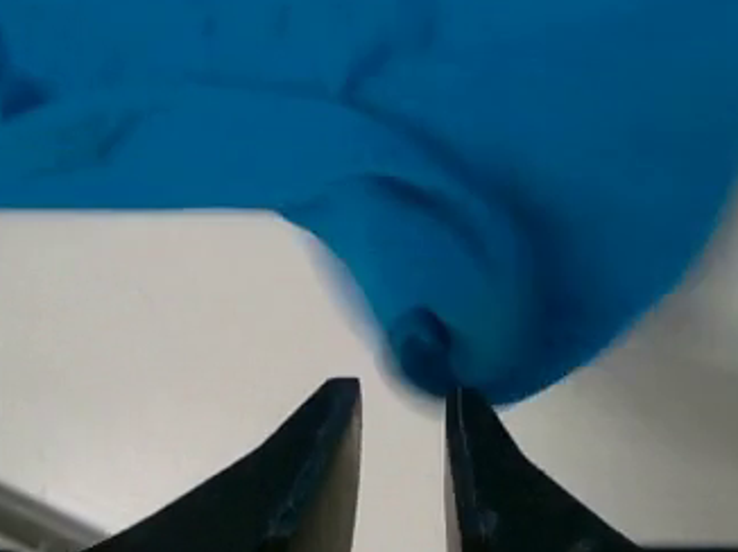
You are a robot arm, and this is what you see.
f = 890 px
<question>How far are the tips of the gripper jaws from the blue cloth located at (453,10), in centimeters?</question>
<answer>10 centimeters</answer>
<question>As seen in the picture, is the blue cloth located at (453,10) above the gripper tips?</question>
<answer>yes</answer>
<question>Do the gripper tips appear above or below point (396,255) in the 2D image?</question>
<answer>below</answer>
